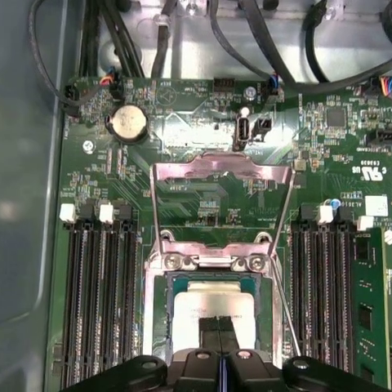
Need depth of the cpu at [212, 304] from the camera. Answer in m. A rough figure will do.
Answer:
Roughly 0.17 meters.
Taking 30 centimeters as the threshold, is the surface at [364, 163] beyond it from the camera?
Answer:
nope
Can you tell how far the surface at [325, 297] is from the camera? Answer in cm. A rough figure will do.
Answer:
I'd estimate 18 centimeters.
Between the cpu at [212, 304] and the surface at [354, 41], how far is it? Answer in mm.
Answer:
193 millimeters
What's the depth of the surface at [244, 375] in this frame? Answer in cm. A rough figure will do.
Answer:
Close to 10 centimeters.
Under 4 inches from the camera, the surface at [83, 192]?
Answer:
nope
